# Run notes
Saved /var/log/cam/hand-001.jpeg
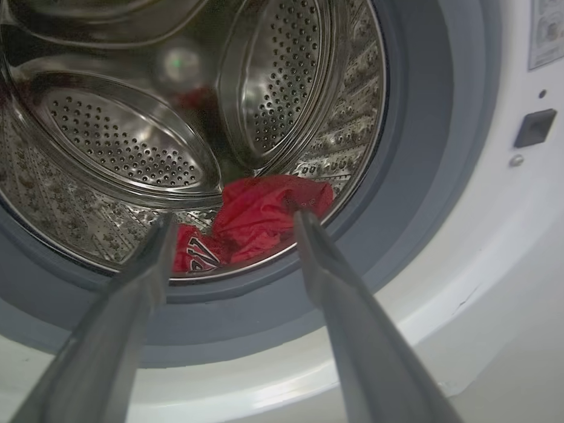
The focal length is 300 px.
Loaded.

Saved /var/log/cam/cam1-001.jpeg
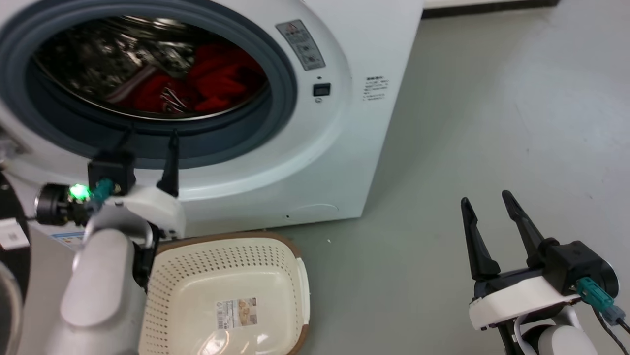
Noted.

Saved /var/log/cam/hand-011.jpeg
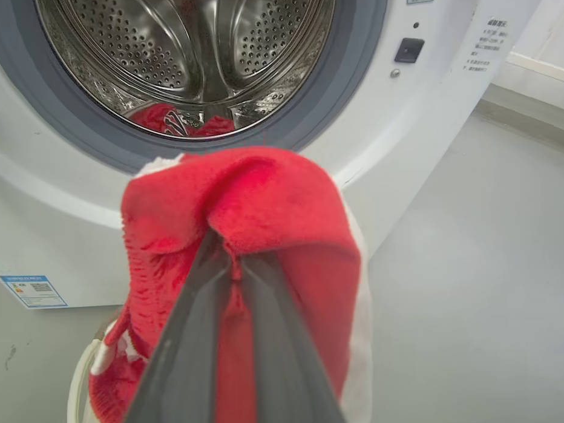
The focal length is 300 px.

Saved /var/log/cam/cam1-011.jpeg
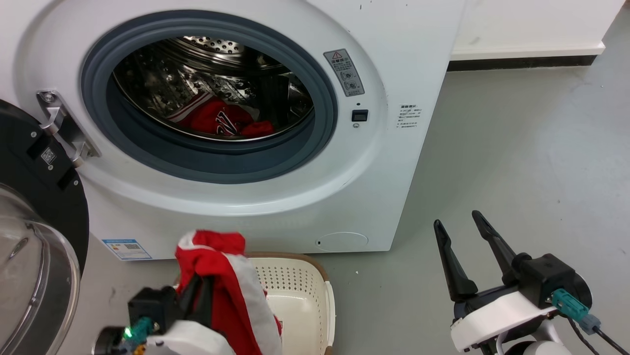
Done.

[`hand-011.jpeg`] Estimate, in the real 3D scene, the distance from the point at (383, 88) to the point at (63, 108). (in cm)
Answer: 32.6
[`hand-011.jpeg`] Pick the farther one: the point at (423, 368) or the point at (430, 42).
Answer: point at (423, 368)
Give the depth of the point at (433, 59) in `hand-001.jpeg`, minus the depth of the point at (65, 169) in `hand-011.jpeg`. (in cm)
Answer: -14.1
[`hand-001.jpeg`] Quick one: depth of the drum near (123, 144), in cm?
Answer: 50.4
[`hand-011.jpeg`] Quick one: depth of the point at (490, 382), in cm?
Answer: 58.5
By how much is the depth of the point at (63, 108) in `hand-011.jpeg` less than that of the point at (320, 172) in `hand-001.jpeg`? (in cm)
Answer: 26.2
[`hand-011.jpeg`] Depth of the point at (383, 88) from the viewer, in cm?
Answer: 32.3
